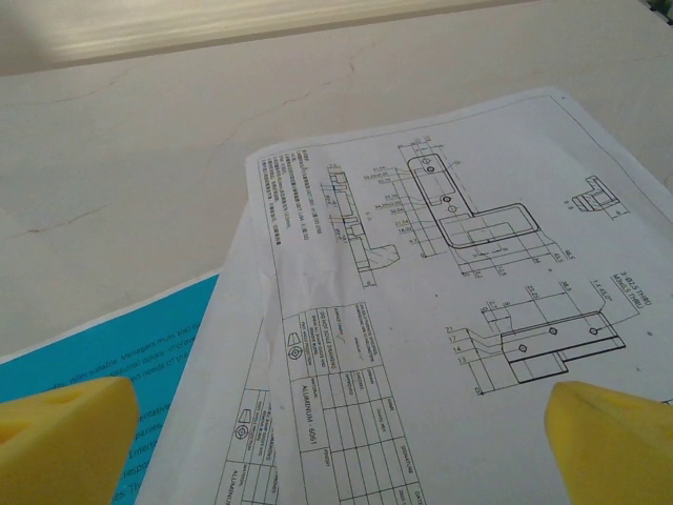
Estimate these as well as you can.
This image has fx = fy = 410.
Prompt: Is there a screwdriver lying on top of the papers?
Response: No, there isn't.

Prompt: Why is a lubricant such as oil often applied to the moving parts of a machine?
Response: It reduces friction and wear between the parts.

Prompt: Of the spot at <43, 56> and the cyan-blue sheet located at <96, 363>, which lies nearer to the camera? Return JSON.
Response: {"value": "cyan-blue sheet located at <96, 363>"}

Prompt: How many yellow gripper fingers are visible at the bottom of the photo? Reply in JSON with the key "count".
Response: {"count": 2}

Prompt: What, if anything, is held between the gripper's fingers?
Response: The gripper isn't holding anything between its fingers.

